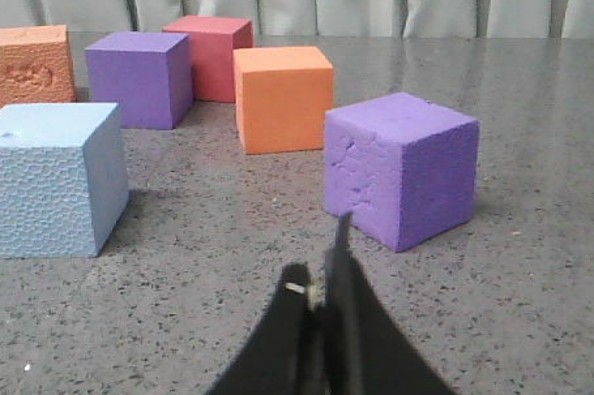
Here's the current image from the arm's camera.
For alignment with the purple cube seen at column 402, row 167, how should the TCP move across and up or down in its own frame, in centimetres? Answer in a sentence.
To line the gripper up with the purple cube seen at column 402, row 167 in its own frame, it should move 3.9 cm right and 5.0 cm down.
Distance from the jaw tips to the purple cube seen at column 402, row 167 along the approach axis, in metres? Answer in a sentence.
The forward distance from the fingertips along the gripper's axis to the purple cube seen at column 402, row 167 is 0.180 m.
